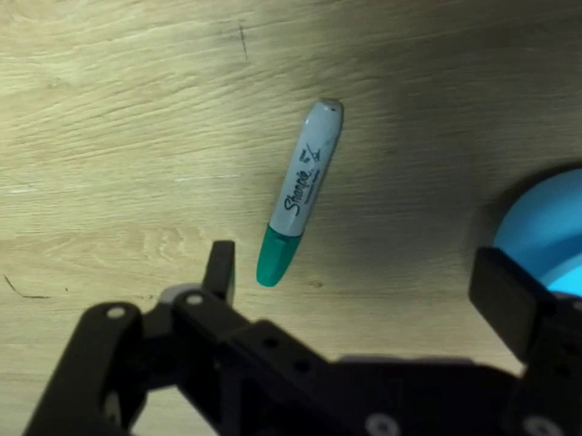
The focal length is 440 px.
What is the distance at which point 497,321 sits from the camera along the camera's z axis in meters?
0.148

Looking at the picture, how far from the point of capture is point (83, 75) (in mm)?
237

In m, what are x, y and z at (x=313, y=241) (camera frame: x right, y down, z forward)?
(0.015, 0.016, 0.294)

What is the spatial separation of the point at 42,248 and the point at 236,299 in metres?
0.151

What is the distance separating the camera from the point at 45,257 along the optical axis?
32.9 cm

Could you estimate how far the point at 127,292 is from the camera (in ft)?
1.129

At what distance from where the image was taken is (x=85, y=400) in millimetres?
79

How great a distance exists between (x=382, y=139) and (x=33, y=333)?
354mm

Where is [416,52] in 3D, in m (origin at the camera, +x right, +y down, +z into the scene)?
(0.060, -0.079, 0.218)

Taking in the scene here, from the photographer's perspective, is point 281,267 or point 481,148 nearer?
point 481,148

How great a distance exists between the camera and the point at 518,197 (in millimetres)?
261

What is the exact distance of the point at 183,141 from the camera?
25.6 cm

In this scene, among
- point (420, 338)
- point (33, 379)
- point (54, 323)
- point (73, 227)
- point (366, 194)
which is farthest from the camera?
point (33, 379)

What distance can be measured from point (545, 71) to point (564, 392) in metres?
0.184

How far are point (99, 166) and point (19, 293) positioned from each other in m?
0.167

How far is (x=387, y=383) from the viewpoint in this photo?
0.090m

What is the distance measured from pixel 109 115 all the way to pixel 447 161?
0.192 metres

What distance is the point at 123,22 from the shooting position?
21.9cm

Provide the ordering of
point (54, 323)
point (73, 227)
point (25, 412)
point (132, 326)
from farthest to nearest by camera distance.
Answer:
point (25, 412) → point (54, 323) → point (73, 227) → point (132, 326)

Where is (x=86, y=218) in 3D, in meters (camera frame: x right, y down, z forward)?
(-0.142, 0.000, 0.301)

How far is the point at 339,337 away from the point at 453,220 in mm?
134

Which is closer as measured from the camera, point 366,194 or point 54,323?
point 366,194

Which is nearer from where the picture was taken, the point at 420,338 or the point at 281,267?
the point at 281,267
